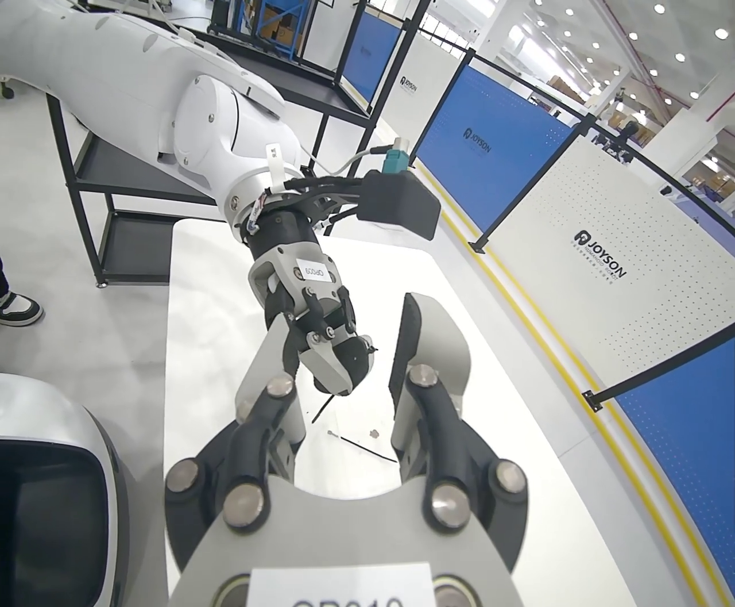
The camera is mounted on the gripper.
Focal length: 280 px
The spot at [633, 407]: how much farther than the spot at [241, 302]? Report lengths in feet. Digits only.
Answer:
3.2
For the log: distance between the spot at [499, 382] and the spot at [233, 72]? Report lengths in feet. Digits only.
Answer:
1.9
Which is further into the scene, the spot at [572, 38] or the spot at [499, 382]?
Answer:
spot at [572, 38]
